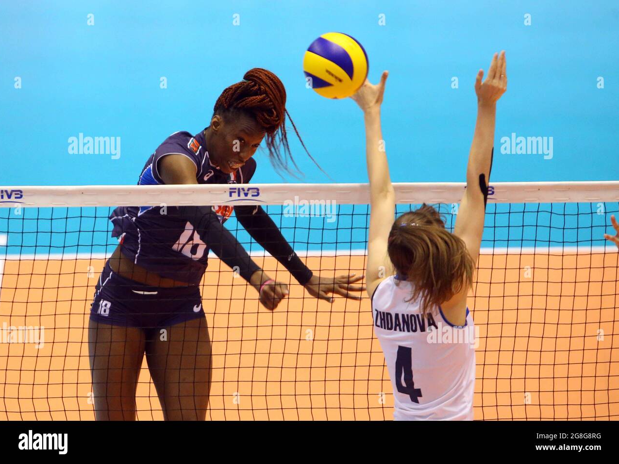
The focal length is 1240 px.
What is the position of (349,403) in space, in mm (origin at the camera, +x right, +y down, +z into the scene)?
(285, 1212, 8734)

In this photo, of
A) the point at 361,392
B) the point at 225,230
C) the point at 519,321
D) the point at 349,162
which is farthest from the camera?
the point at 349,162

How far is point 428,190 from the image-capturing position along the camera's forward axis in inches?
233

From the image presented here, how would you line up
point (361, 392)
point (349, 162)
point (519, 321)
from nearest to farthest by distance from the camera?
point (361, 392)
point (519, 321)
point (349, 162)

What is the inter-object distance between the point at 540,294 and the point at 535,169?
5378mm

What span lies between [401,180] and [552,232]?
2.10m

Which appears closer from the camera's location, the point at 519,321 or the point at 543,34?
the point at 519,321

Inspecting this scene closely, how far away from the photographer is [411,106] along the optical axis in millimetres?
17640

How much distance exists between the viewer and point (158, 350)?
18.4 feet

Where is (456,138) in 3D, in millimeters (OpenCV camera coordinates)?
(2055, -1306, 17281)

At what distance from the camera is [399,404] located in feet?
14.1

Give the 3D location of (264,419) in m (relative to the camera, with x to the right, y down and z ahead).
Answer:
(-0.30, 1.24, 8.21)

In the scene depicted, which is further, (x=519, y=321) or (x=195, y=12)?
(x=195, y=12)

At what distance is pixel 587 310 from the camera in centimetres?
1156

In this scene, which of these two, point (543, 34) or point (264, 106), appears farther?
point (543, 34)

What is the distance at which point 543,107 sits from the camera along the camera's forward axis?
1751 centimetres

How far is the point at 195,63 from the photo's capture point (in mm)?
17938

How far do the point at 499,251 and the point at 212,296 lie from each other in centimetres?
443

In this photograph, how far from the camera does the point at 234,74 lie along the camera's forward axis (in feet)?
58.4

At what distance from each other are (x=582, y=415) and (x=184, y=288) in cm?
357

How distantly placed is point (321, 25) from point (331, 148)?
1.79 m

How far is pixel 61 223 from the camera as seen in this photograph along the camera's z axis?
666 inches
